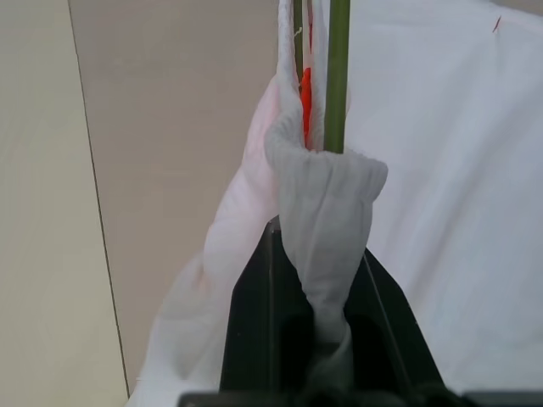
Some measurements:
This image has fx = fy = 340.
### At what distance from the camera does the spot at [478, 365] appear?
20 cm

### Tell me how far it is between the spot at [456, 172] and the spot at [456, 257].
6 cm

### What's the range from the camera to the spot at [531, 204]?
22 cm

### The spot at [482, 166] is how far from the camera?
23 cm

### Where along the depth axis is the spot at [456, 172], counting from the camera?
23 cm

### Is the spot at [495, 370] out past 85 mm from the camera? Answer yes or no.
Yes

